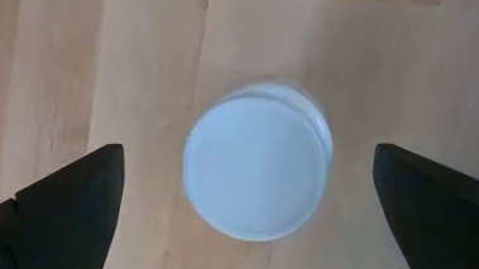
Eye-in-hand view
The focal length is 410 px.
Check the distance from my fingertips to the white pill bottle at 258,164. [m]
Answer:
0.011 m
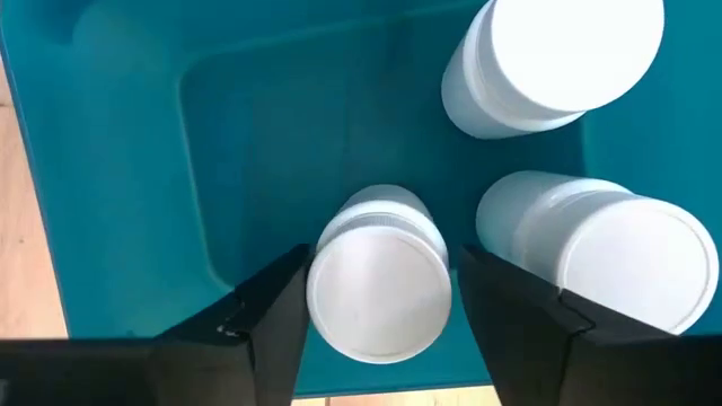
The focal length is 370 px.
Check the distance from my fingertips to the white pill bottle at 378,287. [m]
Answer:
0.022 m
